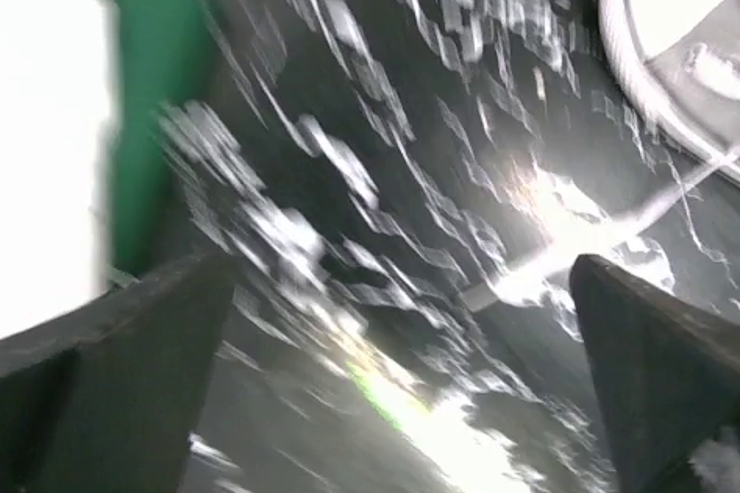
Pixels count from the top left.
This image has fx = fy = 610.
Question: Estimate depth: the grey shoe near column 723, row 58.
Answer: The grey shoe near column 723, row 58 sits about 31.8cm away.

Question: Is the gripper to the left of the grey shoe near column 723, row 58 in the image?
Answer: Yes.

